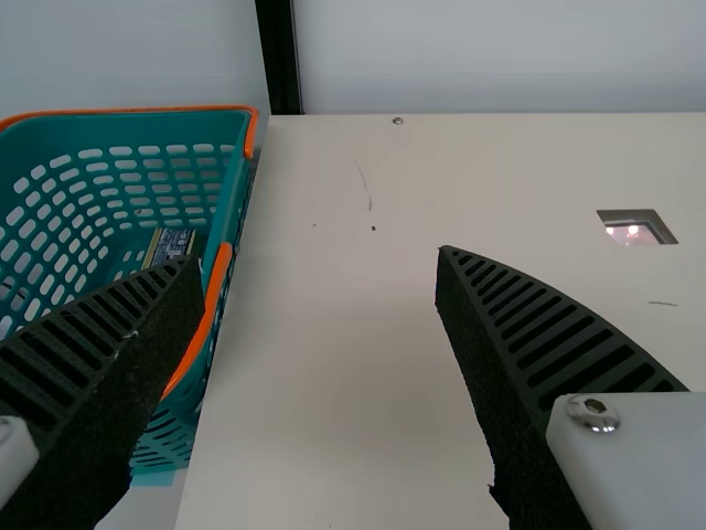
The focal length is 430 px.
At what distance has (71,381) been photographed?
0.080 metres

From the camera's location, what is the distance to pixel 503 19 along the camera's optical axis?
20.86 inches

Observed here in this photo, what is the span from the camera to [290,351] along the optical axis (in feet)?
1.090

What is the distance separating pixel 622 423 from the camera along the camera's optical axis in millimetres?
66

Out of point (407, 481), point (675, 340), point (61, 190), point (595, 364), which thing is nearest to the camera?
point (595, 364)

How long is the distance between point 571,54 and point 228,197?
19.41 inches

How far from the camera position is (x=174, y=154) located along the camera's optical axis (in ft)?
1.645

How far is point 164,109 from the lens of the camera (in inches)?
18.72

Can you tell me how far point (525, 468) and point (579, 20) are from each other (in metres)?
0.619

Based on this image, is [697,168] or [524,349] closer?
[524,349]

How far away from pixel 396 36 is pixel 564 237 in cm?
32.5

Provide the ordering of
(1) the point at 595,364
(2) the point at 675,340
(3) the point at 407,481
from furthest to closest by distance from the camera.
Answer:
(2) the point at 675,340
(3) the point at 407,481
(1) the point at 595,364

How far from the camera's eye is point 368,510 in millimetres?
259

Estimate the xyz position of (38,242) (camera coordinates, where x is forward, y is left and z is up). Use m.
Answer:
(0.430, 0.319, 0.016)

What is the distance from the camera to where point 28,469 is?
64 mm

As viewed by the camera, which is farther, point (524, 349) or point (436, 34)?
point (436, 34)

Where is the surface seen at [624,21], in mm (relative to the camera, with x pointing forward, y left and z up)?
(535, -341, 297)

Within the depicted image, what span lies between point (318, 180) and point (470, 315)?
1.260 feet

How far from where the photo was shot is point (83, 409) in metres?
0.076

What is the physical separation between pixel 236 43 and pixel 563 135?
425mm

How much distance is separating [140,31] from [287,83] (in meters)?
0.190

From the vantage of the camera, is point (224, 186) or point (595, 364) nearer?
point (595, 364)

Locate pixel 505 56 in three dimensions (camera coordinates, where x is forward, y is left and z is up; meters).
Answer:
(0.560, -0.200, 0.264)
